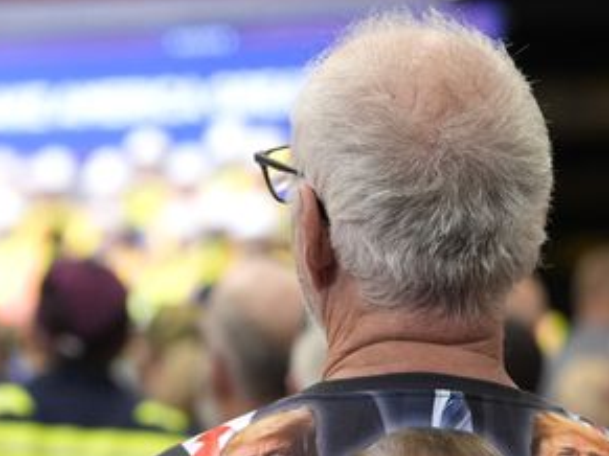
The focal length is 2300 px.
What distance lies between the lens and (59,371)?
5712 mm

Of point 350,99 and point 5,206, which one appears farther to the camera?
point 5,206

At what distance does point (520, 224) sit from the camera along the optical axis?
7.33 feet

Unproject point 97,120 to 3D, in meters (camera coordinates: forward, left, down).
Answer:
(10.88, 0.98, -0.51)

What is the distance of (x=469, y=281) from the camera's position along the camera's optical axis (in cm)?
222

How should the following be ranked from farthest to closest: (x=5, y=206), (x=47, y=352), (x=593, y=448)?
1. (x=5, y=206)
2. (x=47, y=352)
3. (x=593, y=448)

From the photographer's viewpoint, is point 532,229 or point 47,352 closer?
point 532,229

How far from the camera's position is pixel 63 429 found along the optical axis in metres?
5.59

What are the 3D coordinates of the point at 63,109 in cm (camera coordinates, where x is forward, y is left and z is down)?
(1092, 114, -56)

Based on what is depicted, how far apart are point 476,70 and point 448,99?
5 cm

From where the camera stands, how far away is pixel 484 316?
88.2 inches

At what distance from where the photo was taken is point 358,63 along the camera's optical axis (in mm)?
2267

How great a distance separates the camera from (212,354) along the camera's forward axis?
516cm

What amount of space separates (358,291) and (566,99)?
29153 millimetres

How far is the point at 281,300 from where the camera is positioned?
4952 millimetres

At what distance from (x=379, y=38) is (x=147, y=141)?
8.25m

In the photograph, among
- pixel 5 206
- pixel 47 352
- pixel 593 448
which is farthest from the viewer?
pixel 5 206

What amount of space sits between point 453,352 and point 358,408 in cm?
11

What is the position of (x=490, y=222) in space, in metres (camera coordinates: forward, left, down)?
(2.22, -0.18, 0.00)

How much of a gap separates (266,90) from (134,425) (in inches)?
207

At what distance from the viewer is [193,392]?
22.2 ft

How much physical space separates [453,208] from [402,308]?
0.11 metres

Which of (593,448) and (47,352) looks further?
(47,352)
